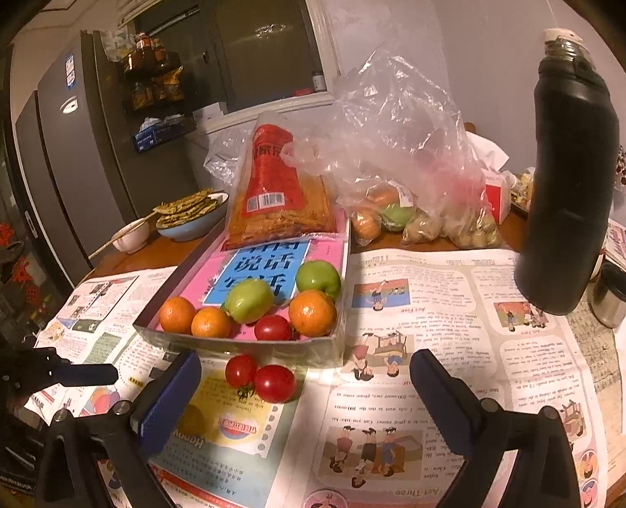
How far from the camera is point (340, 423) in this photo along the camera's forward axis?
0.488 ft

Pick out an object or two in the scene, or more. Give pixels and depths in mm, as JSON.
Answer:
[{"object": "tray", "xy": [244, 348], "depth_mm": 189}]

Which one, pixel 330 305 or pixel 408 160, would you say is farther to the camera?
pixel 408 160

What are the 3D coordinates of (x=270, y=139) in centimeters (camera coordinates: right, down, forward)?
(-6.8, -18.9, 38.1)

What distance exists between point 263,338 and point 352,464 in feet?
0.397

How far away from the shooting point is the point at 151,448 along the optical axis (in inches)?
1.95

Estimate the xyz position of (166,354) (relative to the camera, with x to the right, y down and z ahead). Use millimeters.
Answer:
(-162, 107, 229)

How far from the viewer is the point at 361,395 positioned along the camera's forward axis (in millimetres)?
166

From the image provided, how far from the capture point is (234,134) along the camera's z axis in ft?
1.737

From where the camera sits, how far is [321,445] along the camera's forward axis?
0.137 m

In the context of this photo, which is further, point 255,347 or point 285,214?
point 285,214

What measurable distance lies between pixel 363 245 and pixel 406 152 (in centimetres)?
13.9

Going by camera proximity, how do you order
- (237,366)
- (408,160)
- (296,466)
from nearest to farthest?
(296,466) → (237,366) → (408,160)

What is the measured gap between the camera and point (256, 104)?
121.9 centimetres

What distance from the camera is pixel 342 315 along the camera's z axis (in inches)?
7.91

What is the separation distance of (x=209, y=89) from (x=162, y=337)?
4.952 ft

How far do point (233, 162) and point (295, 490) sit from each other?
21.98 inches

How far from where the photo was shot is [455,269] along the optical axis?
27.1 cm
